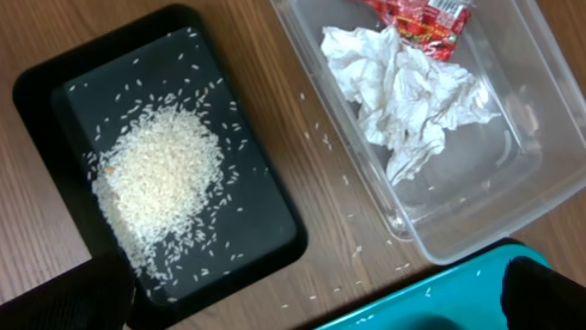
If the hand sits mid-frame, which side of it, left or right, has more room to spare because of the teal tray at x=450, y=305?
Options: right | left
left
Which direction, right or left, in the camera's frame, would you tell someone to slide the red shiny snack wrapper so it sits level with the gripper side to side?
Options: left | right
left
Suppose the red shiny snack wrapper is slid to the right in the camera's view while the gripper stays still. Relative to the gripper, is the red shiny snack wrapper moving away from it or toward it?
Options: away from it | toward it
away from it
